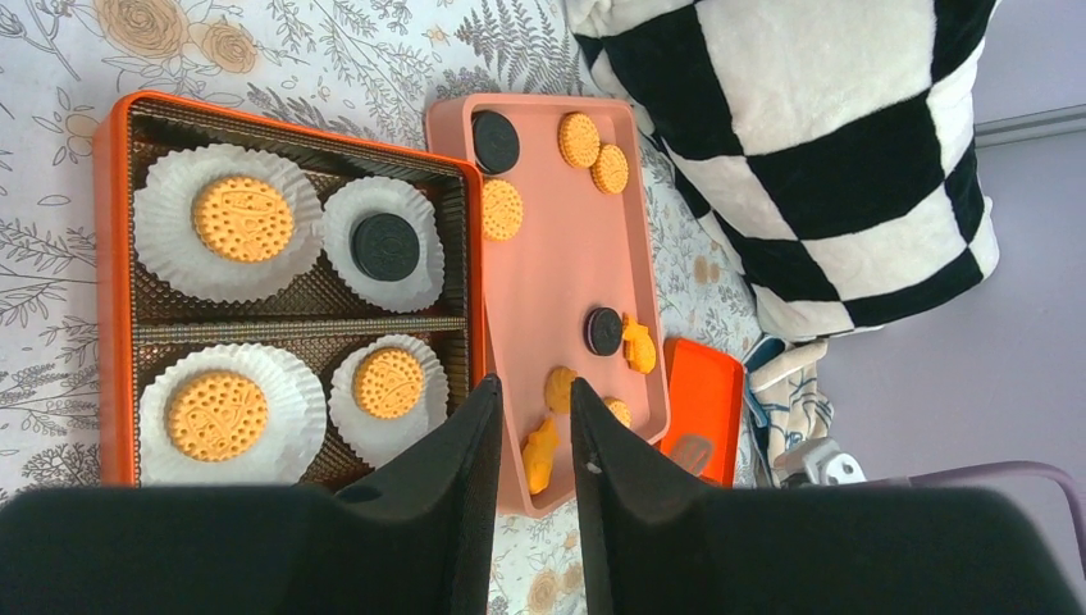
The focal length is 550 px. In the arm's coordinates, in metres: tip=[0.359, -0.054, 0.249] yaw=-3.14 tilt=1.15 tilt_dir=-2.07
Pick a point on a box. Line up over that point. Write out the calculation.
Box: pixel (113, 283)
Where the gripper would land: (242, 362)
Gap right in the image ≈ -0.063 m
Gap up in the image ≈ 0.035 m
Image right, in the arm's axes = (cos(yaw), sin(yaw)) = (cos(-3.14), sin(-3.14)) = (-1.000, -0.002)
Image up, in the arm's axes = (-sin(yaw), cos(yaw)) = (0.002, -1.000)
Move = gap right × image right + gap up × image up = -0.063 × (-1.000, -0.002) + 0.035 × (0.002, -1.000) = (0.063, -0.035) m
Goal = tip + move = (0.359, -0.054) + (0.063, -0.035) = (0.422, -0.089) m
Distance to move = √(0.063² + (-0.035)²) = 0.072 m
Lined up before the move (within 0.02 m)? 0.072 ≥ 0.02, so no
